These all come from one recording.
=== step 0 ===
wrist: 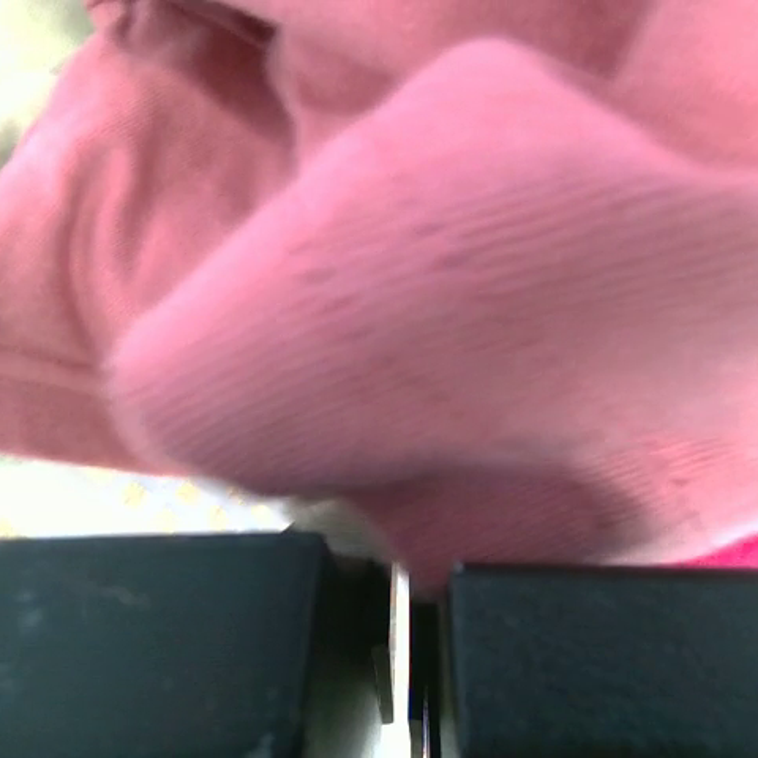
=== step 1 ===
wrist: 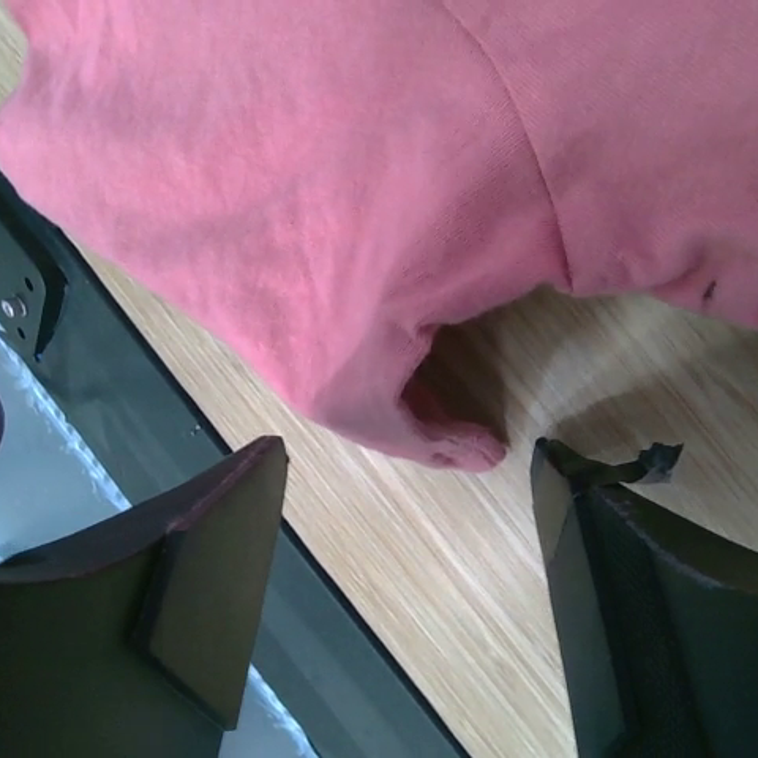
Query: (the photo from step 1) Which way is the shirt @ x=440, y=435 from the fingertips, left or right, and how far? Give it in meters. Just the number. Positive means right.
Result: 0.008
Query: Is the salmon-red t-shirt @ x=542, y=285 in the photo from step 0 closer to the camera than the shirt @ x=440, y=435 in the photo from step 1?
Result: yes
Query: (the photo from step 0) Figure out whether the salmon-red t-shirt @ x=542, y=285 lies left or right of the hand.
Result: right
